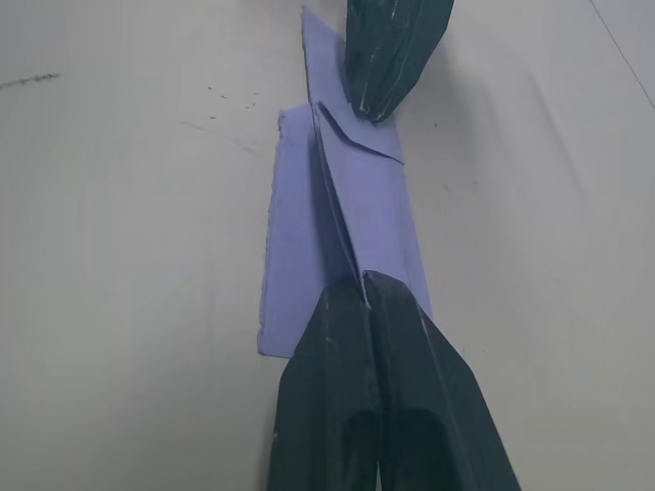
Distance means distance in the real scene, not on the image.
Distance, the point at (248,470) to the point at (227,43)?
12.0 cm.
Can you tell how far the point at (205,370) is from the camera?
8.1 cm.
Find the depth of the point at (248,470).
7.6 cm.
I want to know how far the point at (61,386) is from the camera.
7.0 cm.
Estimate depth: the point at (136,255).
8.6 cm.
